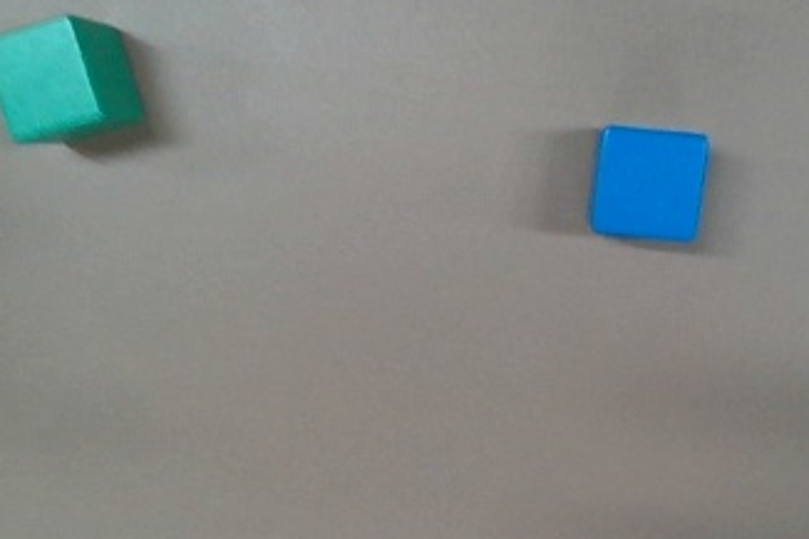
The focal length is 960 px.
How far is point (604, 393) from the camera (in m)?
0.52
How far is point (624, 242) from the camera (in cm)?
49.9
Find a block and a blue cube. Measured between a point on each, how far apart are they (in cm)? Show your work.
Block: pixel (60, 73), depth: about 44.9 cm
Blue cube: pixel (651, 182), depth: about 44.5 cm
Gap across the image: about 28.2 cm
Depth gap = 44.9 - 44.5 = 0.4 cm
Total distance = sqrt(gap across the image^2 + depth gap^2) = sqrt(28.2^2 + 0.4^2) = 28.2 cm
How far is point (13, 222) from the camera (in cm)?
51.8
